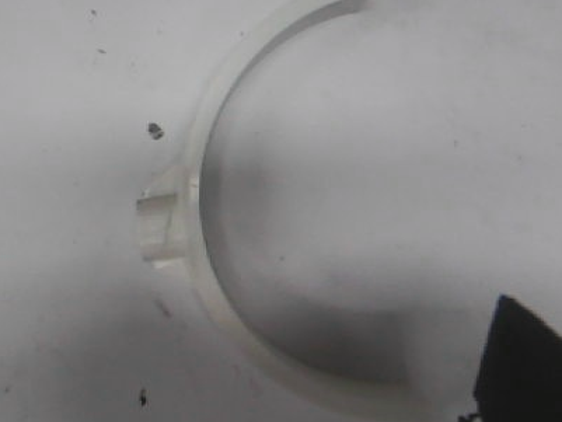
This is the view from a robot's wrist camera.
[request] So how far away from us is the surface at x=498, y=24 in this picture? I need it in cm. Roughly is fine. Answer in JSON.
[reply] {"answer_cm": 21}
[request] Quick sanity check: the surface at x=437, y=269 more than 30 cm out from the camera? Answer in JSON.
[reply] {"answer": false}
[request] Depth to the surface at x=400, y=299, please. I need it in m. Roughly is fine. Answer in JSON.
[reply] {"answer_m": 0.21}
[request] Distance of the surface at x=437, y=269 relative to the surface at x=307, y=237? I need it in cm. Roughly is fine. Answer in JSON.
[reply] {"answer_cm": 4}
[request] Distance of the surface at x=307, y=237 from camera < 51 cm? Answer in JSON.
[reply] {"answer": true}
